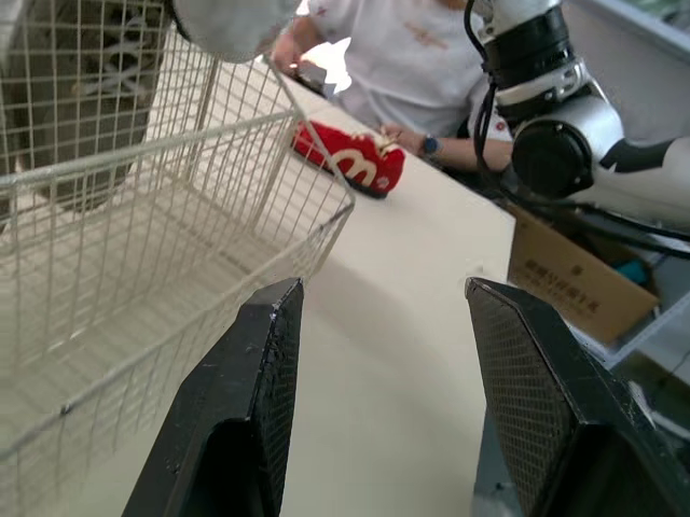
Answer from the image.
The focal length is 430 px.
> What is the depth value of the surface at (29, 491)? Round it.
Around 18 centimeters.
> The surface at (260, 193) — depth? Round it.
I'd estimate 34 centimeters.
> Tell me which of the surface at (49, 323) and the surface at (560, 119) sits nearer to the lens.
The surface at (49, 323).
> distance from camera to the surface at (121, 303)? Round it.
It's roughly 29 centimeters from the lens.
